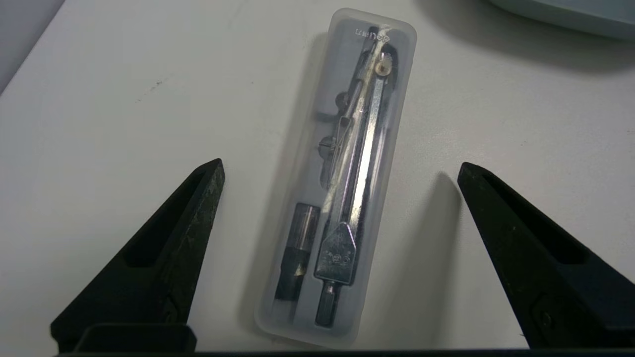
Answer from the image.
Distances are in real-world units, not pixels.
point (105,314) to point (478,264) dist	13 cm
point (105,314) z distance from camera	6 cm
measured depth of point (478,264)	13 cm
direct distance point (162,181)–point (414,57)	13 cm
